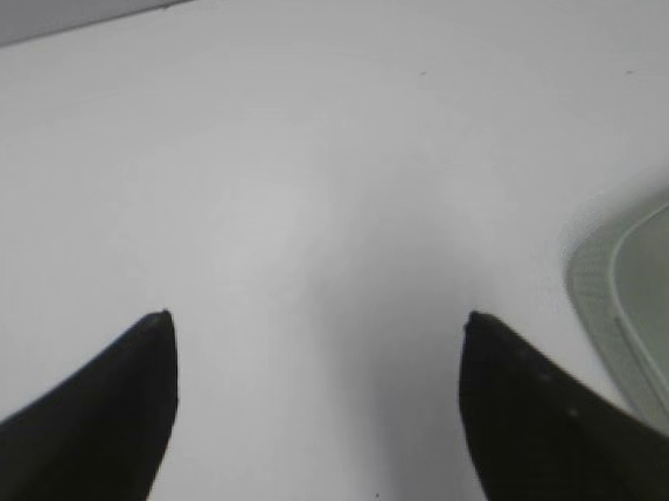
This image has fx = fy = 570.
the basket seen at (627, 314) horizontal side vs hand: Right
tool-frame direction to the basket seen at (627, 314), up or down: Down
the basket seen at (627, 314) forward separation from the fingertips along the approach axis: 6.0 inches
